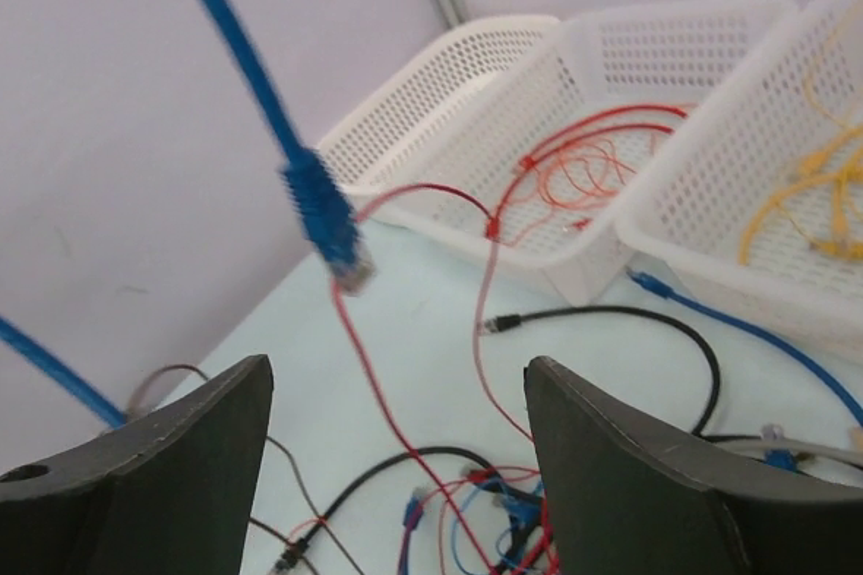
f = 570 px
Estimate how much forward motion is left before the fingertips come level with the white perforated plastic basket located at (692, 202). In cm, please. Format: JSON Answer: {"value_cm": 26.2}
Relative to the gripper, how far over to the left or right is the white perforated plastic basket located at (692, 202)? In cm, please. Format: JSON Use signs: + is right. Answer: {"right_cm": 22.9}
